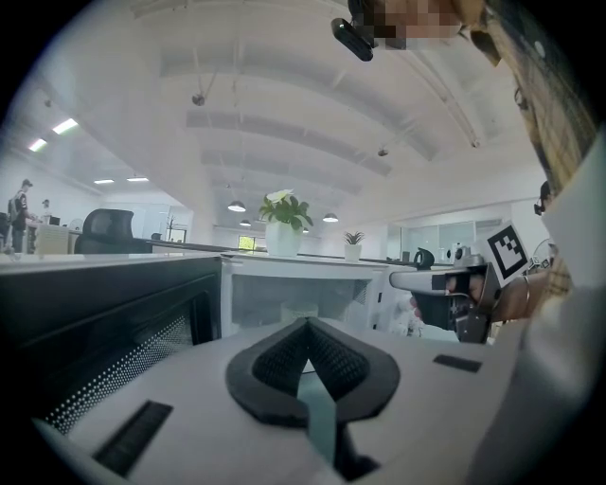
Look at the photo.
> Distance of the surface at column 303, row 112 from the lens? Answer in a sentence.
From the viewpoint of this photo, the surface at column 303, row 112 is 7.1 feet away.
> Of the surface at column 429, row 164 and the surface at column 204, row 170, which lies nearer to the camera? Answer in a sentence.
When the surface at column 429, row 164 and the surface at column 204, row 170 are compared by distance to the camera, the closer is the surface at column 429, row 164.
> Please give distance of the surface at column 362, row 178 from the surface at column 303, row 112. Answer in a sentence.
The direct distance between the surface at column 362, row 178 and the surface at column 303, row 112 works out to 8.6 feet.
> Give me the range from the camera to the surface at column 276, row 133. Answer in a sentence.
Along the camera's viewing axis, the surface at column 276, row 133 is 8.9 feet out.
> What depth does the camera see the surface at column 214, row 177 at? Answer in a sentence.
Measured from the camera, the surface at column 214, row 177 is 12.5 feet away.
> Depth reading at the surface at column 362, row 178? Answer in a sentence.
The estimated depth of the surface at column 362, row 178 from the camera is 13.1 feet.
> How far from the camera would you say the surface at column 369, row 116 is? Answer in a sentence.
The surface at column 369, row 116 lies at roughly 6.3 feet from the camera.
